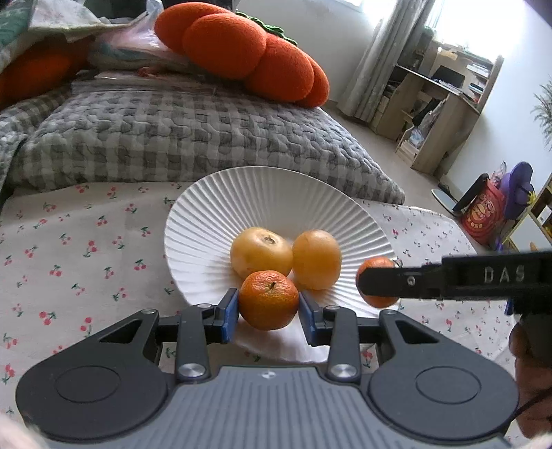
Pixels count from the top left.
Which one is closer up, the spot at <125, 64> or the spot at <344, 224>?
The spot at <344, 224>

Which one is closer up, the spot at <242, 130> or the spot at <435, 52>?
The spot at <242, 130>

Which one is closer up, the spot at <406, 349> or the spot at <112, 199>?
The spot at <406, 349>

